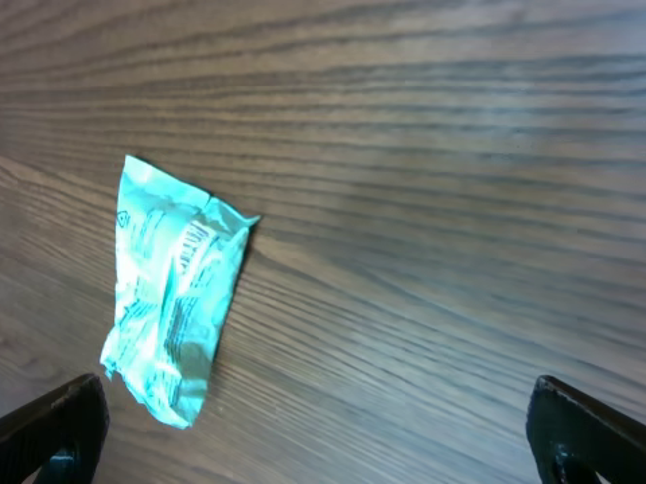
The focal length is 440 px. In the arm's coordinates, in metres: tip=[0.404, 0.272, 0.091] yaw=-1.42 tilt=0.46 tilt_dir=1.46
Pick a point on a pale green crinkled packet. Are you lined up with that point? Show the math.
Pale green crinkled packet: pixel (182, 230)
Spot straight below the gripper: (417, 261)
Offset right in the picture ≈ -0.111 m
Offset up in the picture ≈ 0.001 m
Picture right, in the arm's axes = (cos(yaw), sin(yaw)) = (cos(-1.42), sin(-1.42)) = (0.150, -0.989)
Picture up, in the arm's axes = (-sin(yaw), cos(yaw)) = (0.989, 0.150)
Move = offset right × picture right + offset up × picture up = -0.111 × (0.150, -0.989) + 0.001 × (0.989, 0.150) = (-0.016, 0.110) m
Target = tip + move = (0.404, 0.272) + (-0.016, 0.110) = (0.388, 0.382) m
Distance to move = √((-0.016)² + 0.110²) = 0.111 m
Lined up (within 0.02 m)? 0.111 ≥ 0.02, so no
